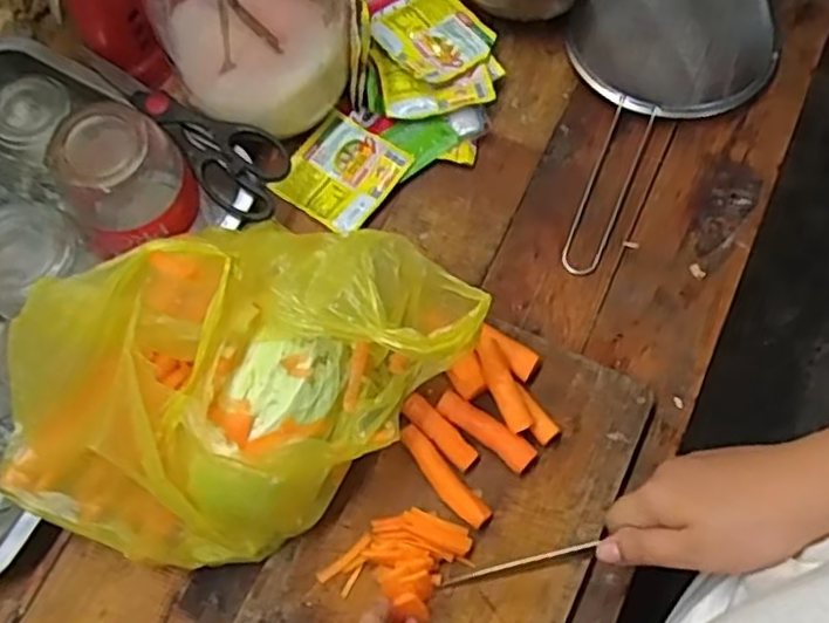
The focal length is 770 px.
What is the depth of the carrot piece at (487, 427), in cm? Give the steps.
Opposite edges: (442, 394), (530, 464)
True span ≈ 7.3 cm
Apparent span = √((530 - 442)² + (464 - 394)²) = 112 px
Depth = focal length × true span / apparent span = 770 × 7.3 / 112 = 50.2 cm
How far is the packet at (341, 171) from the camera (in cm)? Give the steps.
Opposite edges: (299, 147), (383, 201)
True span ≈ 7.7 cm
Apparent span = √((383 - 299)² + (201 - 147)²) = 100 px
Depth = focal length × true span / apparent span = 770 × 7.7 / 100 = 59.3 cm
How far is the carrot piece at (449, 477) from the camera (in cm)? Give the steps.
Opposite edges: (401, 431), (484, 525)
True span ≈ 8.0 cm
Apparent span = √((484 - 401)² + (525 - 431)²) = 125 px
Depth = focal length × true span / apparent span = 770 × 8.0 / 125 = 49.3 cm
